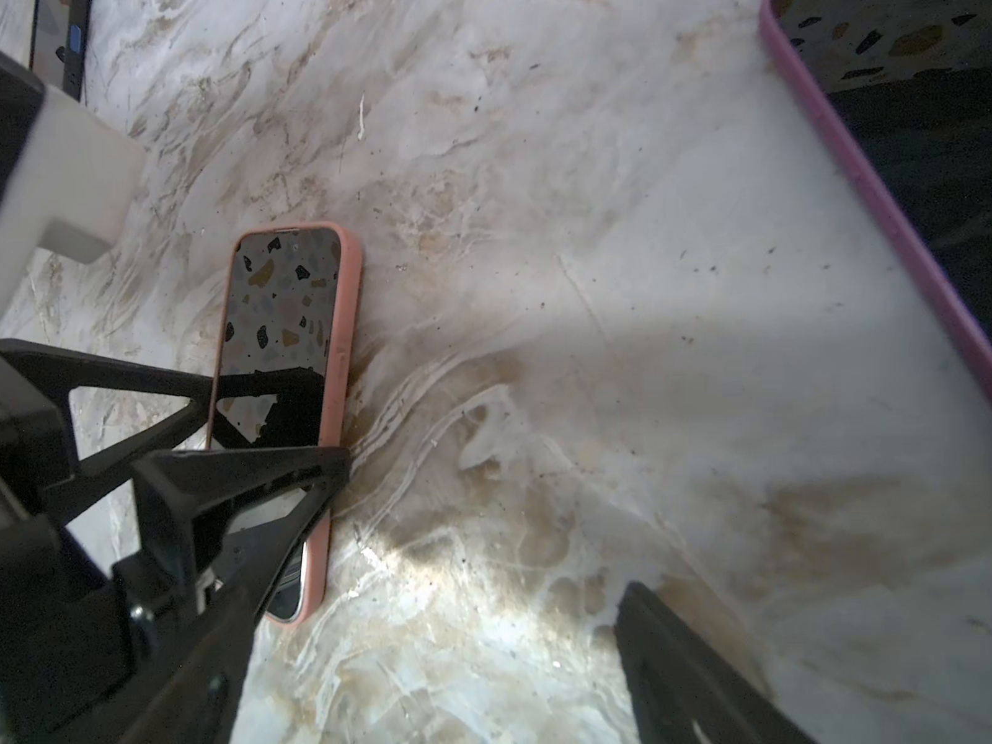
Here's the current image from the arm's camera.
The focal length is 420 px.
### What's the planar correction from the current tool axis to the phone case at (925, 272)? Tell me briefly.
About 0.104 meters right and 0.065 meters up.

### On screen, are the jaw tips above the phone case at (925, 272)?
No.

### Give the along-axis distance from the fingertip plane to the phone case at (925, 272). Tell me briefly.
Roughly 0.024 meters.

